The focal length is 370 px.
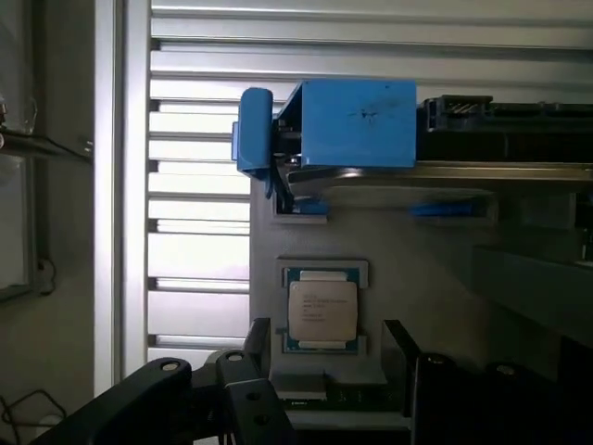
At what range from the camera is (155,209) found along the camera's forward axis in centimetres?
24.6

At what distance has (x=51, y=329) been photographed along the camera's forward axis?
107.7cm

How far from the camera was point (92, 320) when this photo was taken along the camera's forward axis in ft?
3.51

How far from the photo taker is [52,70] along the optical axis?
3.358 ft

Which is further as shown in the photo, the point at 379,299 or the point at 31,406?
the point at 31,406

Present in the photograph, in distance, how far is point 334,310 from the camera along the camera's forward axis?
22.6 centimetres

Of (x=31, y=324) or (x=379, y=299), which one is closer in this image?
(x=379, y=299)

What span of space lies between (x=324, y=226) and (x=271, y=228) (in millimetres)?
34

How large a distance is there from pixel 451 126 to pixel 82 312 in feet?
4.00

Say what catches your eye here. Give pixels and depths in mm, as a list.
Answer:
- blue bracket (358,125): 81 mm
- cpu (322,311): 226 mm

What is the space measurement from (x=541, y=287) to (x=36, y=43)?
132.3 centimetres

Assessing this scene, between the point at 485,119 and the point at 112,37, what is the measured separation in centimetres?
24.5

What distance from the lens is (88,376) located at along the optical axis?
1081mm

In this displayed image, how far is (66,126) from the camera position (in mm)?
1030

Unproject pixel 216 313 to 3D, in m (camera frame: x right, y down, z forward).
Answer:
(-0.054, 0.059, 0.247)

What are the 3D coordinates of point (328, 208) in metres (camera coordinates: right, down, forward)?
(0.021, -0.012, 0.232)

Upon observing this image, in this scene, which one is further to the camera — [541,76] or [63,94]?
[63,94]

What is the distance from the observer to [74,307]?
3.505 feet
